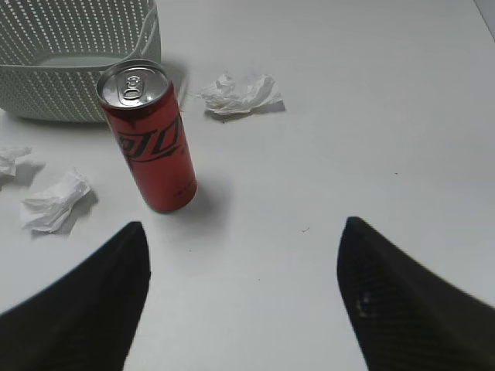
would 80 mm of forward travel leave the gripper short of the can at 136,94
yep
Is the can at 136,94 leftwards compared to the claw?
yep
